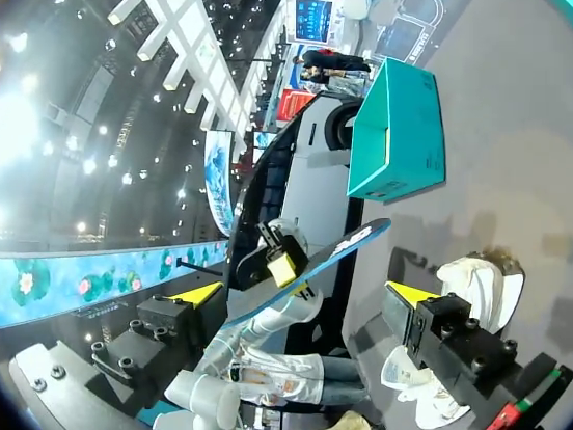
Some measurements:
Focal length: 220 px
Is the distance from the camera to point (337, 105) greater than the distance to point (129, 160)? Write 1 for yes and 0 for no.
0
Which is further into the scene, point (119, 144) or point (388, 330)?
point (119, 144)
How far into the scene is point (393, 300), counting from the camera? [m]
0.09
